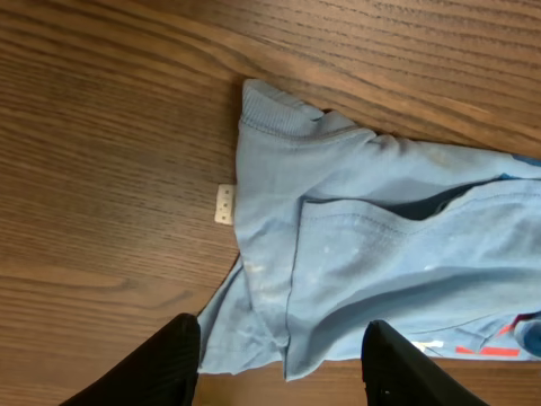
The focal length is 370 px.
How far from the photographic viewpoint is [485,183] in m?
0.21

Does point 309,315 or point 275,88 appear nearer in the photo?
point 275,88

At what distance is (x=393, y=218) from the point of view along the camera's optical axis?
21.3 centimetres

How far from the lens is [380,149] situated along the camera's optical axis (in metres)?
0.20

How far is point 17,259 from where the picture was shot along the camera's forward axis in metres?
0.23

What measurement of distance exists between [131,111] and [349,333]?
19.3cm

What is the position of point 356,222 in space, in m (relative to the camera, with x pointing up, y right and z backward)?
(-0.012, 0.053, -0.224)

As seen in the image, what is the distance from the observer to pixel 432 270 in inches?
9.31

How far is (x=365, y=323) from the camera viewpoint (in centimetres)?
24.5

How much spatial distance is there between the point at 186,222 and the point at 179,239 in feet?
0.04

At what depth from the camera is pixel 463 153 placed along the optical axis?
20.6cm

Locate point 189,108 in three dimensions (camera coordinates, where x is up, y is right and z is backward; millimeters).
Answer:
(48, -41, -189)

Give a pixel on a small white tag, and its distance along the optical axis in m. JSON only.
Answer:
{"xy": [223, 203], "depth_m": 0.217}

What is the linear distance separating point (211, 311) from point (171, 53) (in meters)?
0.17

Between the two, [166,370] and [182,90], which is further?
[182,90]

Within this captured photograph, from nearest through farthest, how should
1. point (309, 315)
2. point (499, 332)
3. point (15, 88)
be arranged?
1. point (15, 88)
2. point (309, 315)
3. point (499, 332)

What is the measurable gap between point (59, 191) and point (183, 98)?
89mm

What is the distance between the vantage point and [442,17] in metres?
0.17
